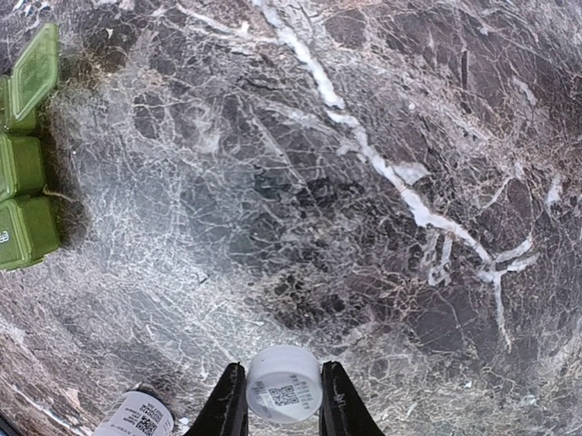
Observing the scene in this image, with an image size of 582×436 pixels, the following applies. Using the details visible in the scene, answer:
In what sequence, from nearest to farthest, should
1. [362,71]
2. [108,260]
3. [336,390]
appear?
[336,390], [362,71], [108,260]

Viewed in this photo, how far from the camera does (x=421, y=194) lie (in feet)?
0.356

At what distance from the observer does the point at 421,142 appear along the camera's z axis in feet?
0.346

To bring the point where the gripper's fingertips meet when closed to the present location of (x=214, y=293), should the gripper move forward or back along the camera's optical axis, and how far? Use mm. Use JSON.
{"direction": "forward", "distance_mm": 28}

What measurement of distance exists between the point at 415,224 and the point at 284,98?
0.067m

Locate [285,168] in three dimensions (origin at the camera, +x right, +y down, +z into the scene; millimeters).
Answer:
(1, -18, 111)

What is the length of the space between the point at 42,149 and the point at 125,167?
0.175ft

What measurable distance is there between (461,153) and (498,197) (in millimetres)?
25

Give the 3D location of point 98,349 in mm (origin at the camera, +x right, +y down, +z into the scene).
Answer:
(-95, 68, 132)

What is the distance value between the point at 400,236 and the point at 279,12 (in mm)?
98

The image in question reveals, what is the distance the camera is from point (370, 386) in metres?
0.123

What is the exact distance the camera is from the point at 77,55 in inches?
4.31

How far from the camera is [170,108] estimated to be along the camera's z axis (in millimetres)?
111

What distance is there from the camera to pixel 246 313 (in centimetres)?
12.1

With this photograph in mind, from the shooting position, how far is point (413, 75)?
0.102m

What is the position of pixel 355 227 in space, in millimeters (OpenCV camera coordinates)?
(27, 3, 113)

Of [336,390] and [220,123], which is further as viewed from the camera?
[220,123]

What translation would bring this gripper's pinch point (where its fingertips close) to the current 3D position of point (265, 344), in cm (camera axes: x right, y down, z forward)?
(-0.7, 0.1, 3.0)

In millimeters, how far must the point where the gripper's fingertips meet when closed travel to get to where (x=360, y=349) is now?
42

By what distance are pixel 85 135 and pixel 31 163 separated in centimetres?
2.9

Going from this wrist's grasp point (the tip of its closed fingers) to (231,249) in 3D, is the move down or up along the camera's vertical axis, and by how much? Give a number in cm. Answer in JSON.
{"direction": "up", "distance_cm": 4.0}

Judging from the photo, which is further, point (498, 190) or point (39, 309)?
point (39, 309)

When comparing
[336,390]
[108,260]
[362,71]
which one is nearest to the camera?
[336,390]

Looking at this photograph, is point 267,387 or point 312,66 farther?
point 312,66

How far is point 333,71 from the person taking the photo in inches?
4.10

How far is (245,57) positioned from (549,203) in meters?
0.144

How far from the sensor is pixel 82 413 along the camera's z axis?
0.144 metres
